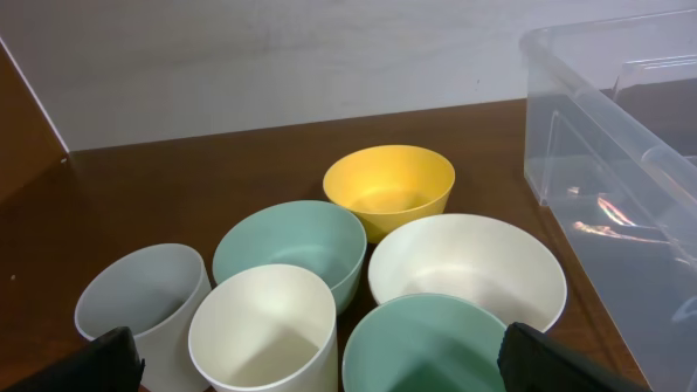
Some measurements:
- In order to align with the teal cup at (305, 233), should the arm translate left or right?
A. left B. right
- A
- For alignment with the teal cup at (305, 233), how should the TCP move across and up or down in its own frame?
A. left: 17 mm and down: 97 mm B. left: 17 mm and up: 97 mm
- A
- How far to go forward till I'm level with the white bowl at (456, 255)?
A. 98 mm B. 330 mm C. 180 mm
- C
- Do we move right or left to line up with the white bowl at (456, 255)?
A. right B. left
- A
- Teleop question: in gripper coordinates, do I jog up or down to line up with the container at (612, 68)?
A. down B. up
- B
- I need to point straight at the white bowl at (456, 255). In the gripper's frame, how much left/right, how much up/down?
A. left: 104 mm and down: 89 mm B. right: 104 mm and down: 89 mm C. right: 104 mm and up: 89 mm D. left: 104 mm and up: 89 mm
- B
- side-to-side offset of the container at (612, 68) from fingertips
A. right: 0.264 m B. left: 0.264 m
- A
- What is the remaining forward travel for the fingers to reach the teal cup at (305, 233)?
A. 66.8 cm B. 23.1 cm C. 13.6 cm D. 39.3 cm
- B
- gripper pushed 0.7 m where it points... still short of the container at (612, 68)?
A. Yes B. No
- B
